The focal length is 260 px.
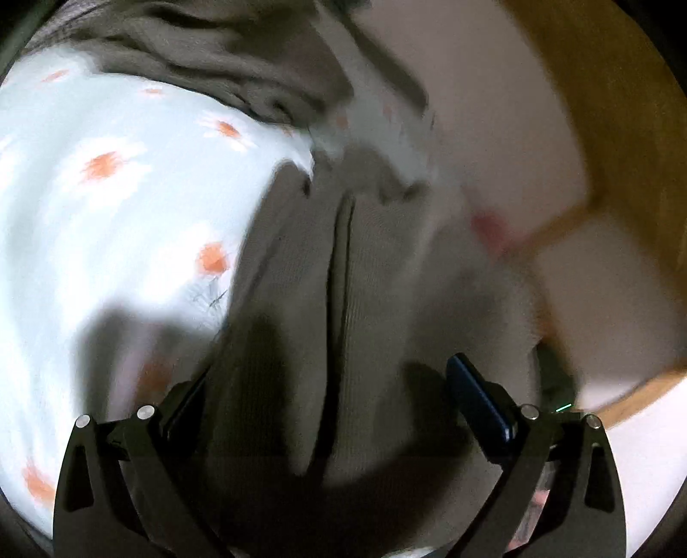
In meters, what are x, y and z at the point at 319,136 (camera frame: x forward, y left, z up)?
(0.319, 0.026, 0.206)

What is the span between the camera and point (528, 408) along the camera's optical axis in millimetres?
62

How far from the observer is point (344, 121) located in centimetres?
33.3

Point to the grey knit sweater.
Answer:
(378,301)

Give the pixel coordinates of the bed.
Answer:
(107, 222)

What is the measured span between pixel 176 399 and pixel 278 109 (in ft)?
0.97

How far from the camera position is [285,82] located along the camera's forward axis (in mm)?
219

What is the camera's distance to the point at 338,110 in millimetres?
319

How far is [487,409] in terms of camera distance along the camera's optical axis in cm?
7.0

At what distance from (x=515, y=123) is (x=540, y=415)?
1.22m

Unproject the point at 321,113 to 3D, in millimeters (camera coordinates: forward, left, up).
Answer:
(295, 22, 230)

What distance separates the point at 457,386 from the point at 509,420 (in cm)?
3.3

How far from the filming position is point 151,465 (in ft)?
0.13

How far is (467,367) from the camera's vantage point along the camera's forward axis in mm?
90

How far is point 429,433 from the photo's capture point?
0.09 metres
